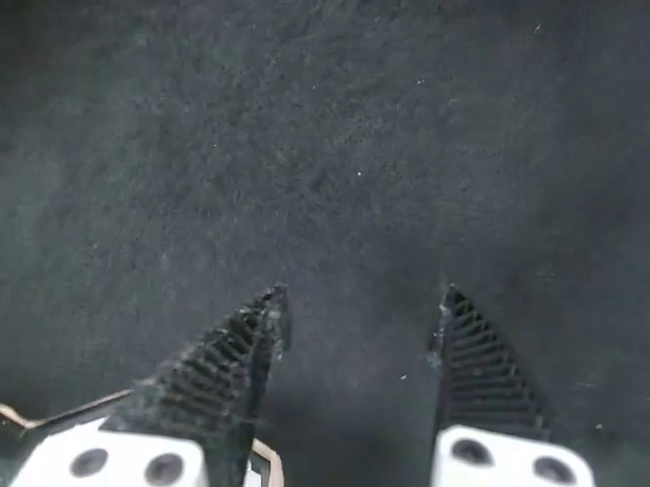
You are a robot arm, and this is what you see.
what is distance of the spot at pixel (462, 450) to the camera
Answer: approximately 7.6 centimetres
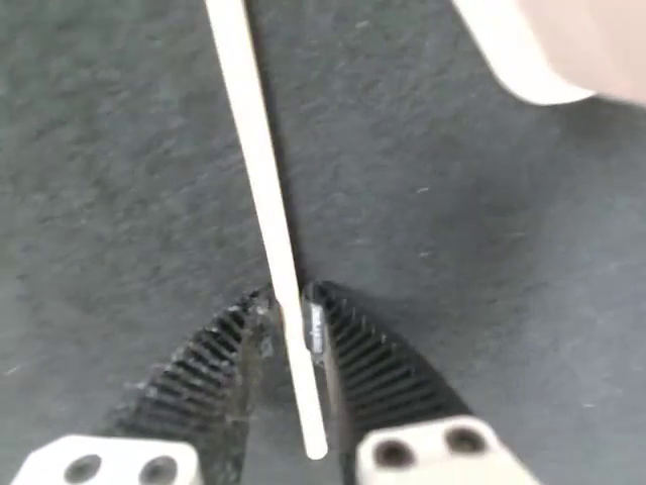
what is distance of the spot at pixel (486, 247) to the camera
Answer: approximately 12.4 centimetres
